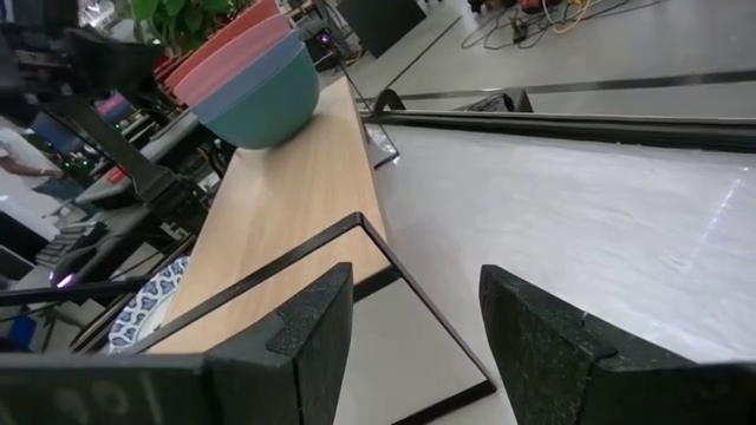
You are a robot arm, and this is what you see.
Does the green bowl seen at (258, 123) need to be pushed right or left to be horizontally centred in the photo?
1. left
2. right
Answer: 2.
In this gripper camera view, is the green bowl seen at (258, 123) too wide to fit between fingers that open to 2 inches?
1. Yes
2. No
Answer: 1.
